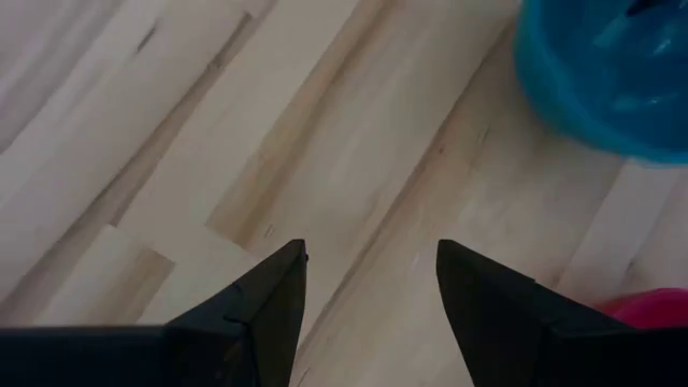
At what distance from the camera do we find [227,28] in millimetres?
218

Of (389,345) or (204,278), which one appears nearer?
(204,278)

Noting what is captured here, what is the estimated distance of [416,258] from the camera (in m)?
0.238

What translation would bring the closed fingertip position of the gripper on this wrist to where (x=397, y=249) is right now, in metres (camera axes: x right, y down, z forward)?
(0.024, 0.017, 0.127)

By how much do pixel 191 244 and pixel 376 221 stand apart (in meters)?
0.118

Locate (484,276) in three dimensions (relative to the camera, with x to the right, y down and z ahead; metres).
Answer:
(0.031, 0.018, 0.079)

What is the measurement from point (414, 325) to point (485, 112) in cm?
15.9

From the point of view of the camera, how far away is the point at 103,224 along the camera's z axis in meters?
0.203

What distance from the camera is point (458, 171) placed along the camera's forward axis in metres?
0.245

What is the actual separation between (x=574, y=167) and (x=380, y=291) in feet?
0.579

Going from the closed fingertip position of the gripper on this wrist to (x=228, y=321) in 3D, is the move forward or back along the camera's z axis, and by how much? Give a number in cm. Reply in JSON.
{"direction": "back", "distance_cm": 5.1}

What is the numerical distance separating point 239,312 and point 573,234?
27.6cm

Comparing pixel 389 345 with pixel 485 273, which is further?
pixel 389 345

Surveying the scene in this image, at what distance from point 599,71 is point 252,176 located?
0.259 metres

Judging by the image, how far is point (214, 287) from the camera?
0.214 m

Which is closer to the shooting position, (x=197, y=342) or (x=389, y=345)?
(x=197, y=342)

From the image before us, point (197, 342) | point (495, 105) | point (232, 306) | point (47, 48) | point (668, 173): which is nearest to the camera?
point (197, 342)

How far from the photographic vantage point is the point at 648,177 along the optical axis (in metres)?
0.275

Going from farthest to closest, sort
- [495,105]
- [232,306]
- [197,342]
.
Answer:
[495,105] > [232,306] > [197,342]

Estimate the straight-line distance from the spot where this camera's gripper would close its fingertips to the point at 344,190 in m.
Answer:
0.123

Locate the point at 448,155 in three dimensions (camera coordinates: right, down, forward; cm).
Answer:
(7.1, -2.9, 24.4)

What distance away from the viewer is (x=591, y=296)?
263mm

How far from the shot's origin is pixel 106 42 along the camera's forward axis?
205mm

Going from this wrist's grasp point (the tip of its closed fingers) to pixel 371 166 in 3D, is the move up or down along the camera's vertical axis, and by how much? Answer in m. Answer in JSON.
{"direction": "up", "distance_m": 0.040}

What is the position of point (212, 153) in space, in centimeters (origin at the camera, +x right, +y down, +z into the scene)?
(-8.3, -2.7, 21.5)

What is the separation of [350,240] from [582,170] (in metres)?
0.187

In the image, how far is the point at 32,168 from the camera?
0.647ft
